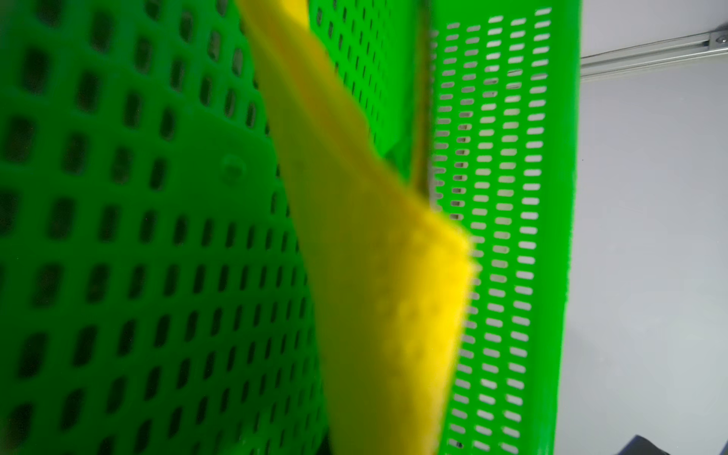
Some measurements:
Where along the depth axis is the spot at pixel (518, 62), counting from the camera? Around 6.6 in.
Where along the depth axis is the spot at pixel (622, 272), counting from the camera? Around 21.7 in.
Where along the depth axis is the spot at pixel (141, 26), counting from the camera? Around 2.2 in.
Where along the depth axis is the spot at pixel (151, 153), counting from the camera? Around 2.4 in.
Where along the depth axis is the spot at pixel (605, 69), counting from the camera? Around 20.3 in.
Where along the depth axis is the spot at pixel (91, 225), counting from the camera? Around 2.1 in.
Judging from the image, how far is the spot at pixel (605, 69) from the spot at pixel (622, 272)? Around 15.7 in.
